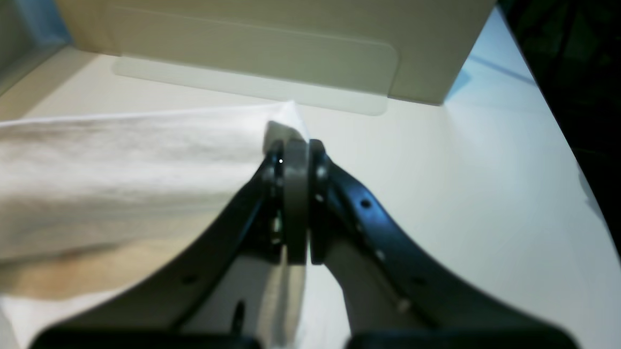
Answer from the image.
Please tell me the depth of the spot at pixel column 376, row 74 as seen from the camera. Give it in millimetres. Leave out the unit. 505
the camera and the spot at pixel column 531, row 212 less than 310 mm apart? No.
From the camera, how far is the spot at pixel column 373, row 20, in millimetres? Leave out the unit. 439
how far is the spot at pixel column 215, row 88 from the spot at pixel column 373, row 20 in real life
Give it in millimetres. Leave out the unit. 293
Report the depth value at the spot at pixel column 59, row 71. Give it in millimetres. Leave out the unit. 551
